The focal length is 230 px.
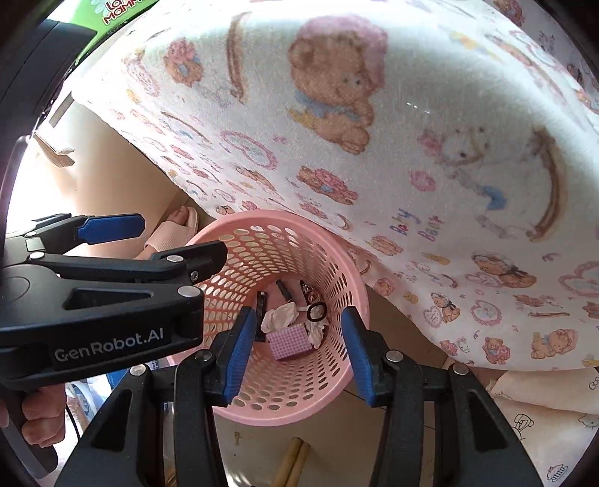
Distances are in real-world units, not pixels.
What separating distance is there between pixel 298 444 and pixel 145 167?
63.5 centimetres

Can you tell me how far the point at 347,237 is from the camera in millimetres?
200

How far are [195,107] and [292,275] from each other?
14.79 inches

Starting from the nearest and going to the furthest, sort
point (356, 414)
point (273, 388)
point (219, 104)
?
point (219, 104) < point (273, 388) < point (356, 414)

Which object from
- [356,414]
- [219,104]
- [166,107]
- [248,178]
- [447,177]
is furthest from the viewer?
[356,414]

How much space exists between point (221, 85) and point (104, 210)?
432 mm

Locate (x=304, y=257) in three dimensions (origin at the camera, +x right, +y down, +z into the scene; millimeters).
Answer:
(7, 8, 335)

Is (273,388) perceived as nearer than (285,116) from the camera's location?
No

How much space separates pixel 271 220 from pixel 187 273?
0.175m

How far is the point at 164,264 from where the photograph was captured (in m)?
0.078

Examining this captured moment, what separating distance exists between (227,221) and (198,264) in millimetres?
168

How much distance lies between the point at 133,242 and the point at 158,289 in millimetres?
490

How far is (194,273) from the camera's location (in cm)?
9.5

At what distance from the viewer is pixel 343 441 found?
346 mm

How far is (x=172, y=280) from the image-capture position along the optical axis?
0.259 ft

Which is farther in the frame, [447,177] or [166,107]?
[166,107]

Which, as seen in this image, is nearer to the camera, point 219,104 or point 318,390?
point 219,104

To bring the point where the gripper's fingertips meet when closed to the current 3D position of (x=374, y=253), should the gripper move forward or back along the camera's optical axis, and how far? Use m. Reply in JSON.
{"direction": "forward", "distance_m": 0.073}

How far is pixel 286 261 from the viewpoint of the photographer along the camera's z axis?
0.382 metres

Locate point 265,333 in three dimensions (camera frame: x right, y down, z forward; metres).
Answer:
(-0.065, 0.159, 0.426)

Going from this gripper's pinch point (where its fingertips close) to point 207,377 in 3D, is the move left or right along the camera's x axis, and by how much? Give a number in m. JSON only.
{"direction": "left", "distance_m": 0.033}

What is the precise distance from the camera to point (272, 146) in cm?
9.4

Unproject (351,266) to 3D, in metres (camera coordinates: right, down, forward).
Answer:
(0.052, 0.014, 0.224)

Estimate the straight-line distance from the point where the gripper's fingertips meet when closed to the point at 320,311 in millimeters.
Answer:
302

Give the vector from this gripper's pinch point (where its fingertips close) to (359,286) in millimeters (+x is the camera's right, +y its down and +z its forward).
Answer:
(58, -3, 89)

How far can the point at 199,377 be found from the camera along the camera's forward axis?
0.208 feet

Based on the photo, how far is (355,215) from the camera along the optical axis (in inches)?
5.06
